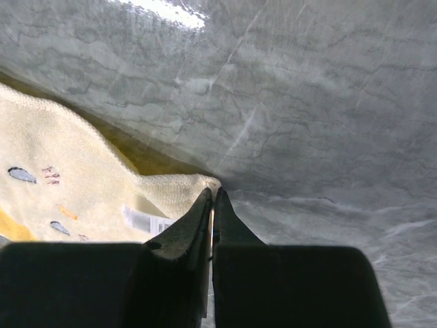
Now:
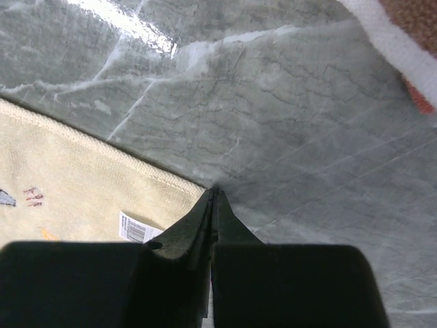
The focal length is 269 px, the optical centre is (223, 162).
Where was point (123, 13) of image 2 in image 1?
out of view
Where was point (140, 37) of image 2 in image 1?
out of view
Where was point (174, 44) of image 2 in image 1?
out of view
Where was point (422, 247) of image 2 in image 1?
out of view
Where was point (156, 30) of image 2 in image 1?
out of view
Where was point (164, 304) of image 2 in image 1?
on the gripper
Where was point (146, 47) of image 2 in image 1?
out of view
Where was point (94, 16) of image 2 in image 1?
out of view
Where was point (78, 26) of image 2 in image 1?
out of view
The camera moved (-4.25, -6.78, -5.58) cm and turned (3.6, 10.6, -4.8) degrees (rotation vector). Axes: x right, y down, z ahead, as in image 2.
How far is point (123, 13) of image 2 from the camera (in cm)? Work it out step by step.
Same point in image 1: out of view, so can't triangulate
Depth ≈ 10.4 cm
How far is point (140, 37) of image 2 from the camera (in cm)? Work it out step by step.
Same point in image 1: out of view, so can't triangulate
Depth ≈ 10.8 cm
